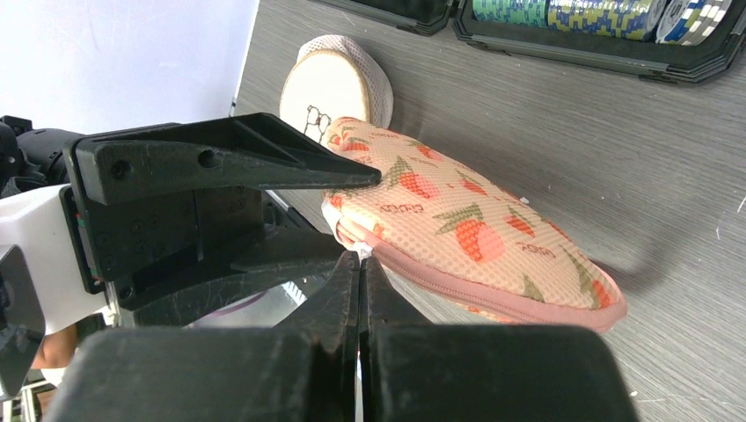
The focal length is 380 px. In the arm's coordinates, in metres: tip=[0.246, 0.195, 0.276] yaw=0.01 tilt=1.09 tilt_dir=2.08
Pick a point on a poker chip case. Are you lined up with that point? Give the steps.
Poker chip case: at (669, 63)
Where the gripper would land if lowered straight down: (561, 239)
Gap right in the image ≈ 0.084 m
Gap up in the image ≈ 0.118 m
Image right, in the arm's axes = (cos(yaw), sin(yaw)) = (cos(0.01), sin(0.01)) = (1.000, 0.010)
Image up, in the arm's axes = (-sin(yaw), cos(yaw)) = (-0.010, 1.000)
Move = gap right × image right + gap up × image up = 0.084 × (1.000, 0.010) + 0.118 × (-0.010, 1.000) = (0.083, 0.119) m
Goal = tip + move = (0.246, 0.195) + (0.083, 0.119) = (0.329, 0.314) m
Distance to move = √(0.083² + 0.119²) = 0.145 m
Lined up (within 0.02 m)? 0.145 ≥ 0.02, so no
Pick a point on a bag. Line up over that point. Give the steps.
Bag: at (446, 229)
Where the gripper would land if lowered straight down: (561, 239)
Gap right in the image ≈ 0.012 m (measured in the arm's xy plane; from this camera angle, the point appears left of the landing spot)
Gap up in the image ≈ 0.012 m
Image right, in the arm's axes = (cos(yaw), sin(yaw)) = (cos(0.01), sin(0.01)) = (1.000, 0.010)
Image up, in the arm's axes = (-sin(yaw), cos(yaw)) = (-0.010, 1.000)
Move = gap right × image right + gap up × image up = 0.012 × (1.000, 0.010) + 0.012 × (-0.010, 1.000) = (0.012, 0.012) m
Goal = tip + move = (0.246, 0.195) + (0.012, 0.012) = (0.258, 0.207) m
Distance to move = √(0.012² + 0.012²) = 0.017 m
Lined up before the move (within 0.02 m)? 0.017 < 0.02, so yes
